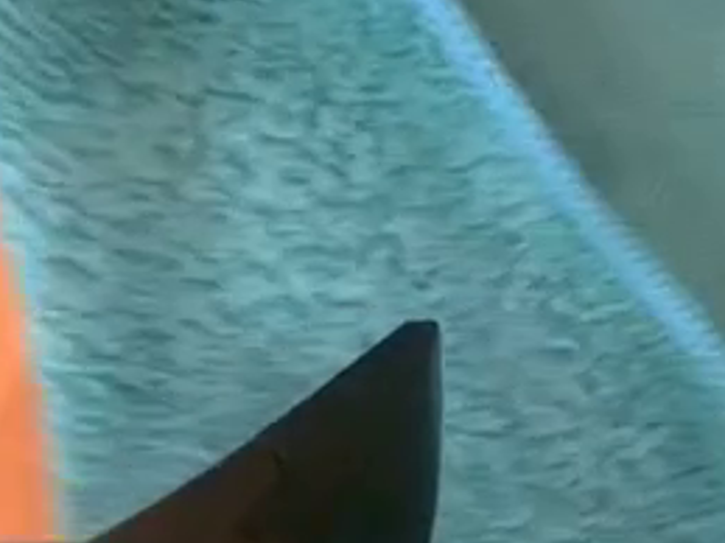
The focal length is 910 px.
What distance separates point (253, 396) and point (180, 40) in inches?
2.23

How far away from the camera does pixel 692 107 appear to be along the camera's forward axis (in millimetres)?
155

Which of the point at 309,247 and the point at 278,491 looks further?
the point at 309,247

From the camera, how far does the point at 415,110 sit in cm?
14.3

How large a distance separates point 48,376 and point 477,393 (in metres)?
0.060

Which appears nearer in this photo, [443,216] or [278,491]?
[278,491]

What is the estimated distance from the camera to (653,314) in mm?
133

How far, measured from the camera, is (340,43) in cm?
14.6

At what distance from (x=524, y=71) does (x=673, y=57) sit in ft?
0.091

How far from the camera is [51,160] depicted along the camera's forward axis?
139 mm

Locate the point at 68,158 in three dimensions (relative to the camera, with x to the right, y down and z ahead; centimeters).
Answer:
(-4.2, -1.7, 14.0)

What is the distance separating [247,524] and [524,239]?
0.271ft

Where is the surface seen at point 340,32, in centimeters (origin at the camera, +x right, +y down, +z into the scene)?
(-0.3, -3.9, 14.6)

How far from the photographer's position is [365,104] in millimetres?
144

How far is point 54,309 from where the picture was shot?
0.136 meters

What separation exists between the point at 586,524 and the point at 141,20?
0.332 ft

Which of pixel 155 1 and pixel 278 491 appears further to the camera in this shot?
pixel 155 1

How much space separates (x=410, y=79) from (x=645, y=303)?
0.051 meters

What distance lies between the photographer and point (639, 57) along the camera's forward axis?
0.160 metres

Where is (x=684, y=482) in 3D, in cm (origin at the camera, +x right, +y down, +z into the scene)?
(4.6, 3.0, 12.6)

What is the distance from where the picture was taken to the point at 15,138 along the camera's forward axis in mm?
139
